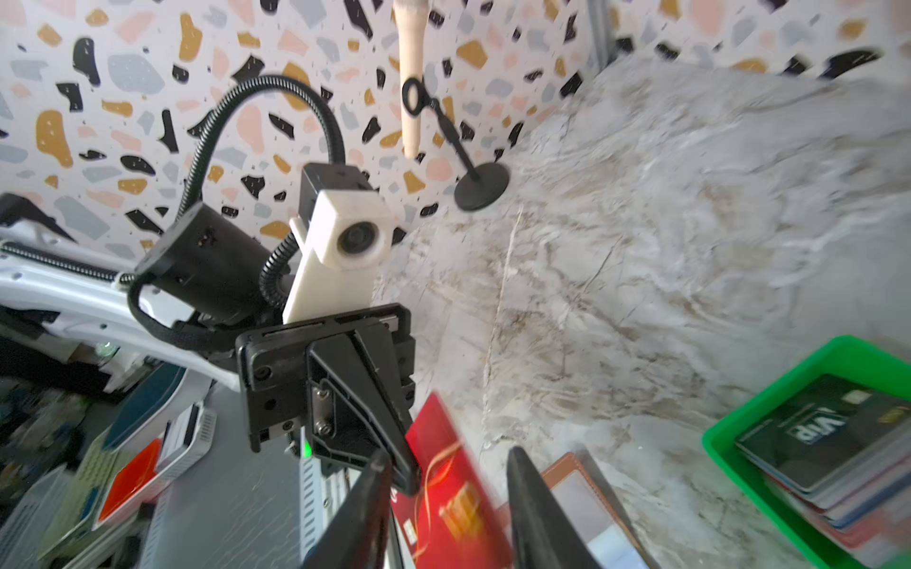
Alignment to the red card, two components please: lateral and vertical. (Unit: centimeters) 0.1 cm to the left and 3.6 cm down
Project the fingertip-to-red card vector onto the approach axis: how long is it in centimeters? 0.5 cm
